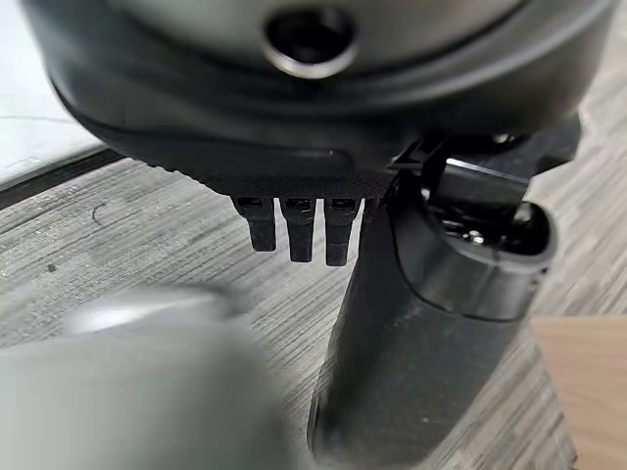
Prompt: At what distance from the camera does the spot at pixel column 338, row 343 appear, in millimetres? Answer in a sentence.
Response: The estimated depth of the spot at pixel column 338, row 343 from the camera is 80 mm.

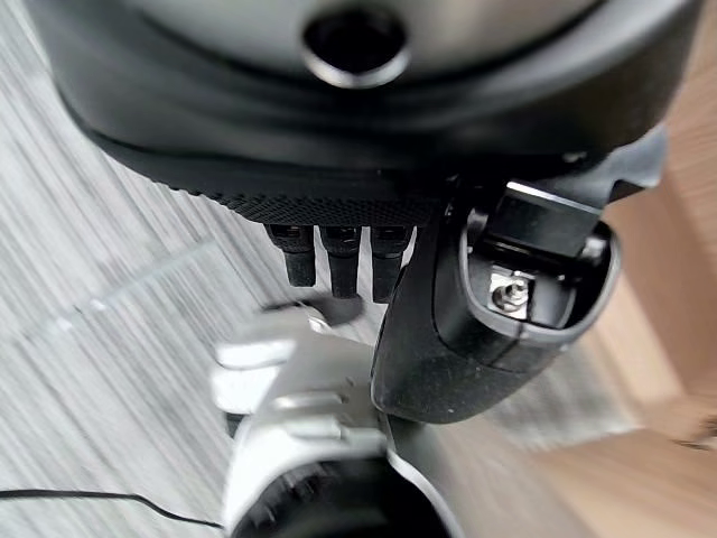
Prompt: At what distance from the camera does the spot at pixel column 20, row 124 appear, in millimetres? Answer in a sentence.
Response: The estimated depth of the spot at pixel column 20, row 124 from the camera is 445 mm.

